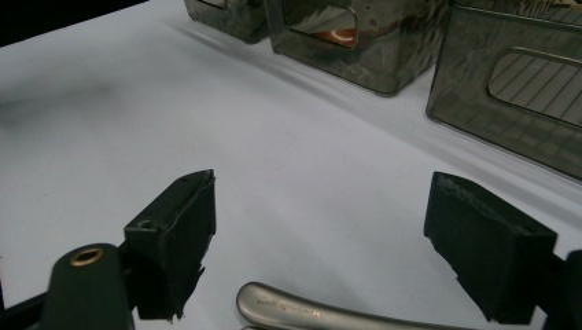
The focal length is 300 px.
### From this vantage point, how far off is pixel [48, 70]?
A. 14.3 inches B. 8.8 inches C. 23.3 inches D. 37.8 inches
A. 14.3 inches

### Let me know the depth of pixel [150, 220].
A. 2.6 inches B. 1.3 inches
A. 2.6 inches

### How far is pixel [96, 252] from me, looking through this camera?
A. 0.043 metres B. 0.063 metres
B. 0.063 metres

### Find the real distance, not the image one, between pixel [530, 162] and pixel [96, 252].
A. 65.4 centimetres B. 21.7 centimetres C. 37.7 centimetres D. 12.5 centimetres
B. 21.7 centimetres

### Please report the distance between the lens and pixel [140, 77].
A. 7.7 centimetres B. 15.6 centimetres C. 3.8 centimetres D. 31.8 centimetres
D. 31.8 centimetres

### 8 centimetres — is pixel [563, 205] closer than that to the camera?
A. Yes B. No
B. No

